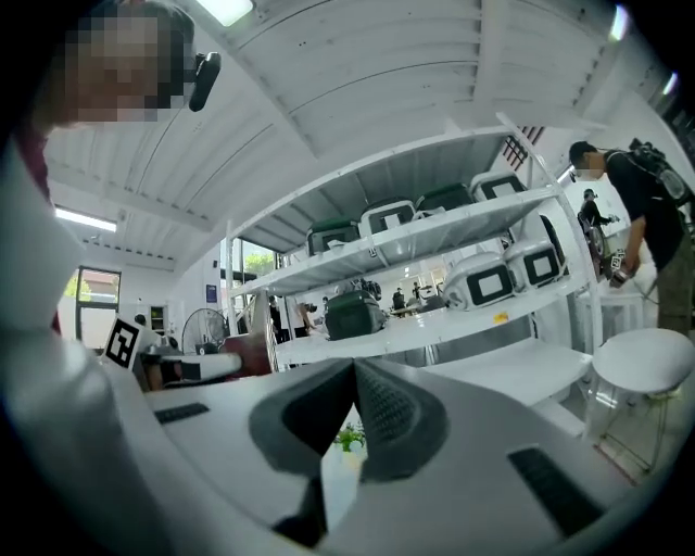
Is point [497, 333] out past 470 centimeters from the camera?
No
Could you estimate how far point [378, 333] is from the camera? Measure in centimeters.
80.0
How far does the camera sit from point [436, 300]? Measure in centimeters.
259.4
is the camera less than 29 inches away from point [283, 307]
No
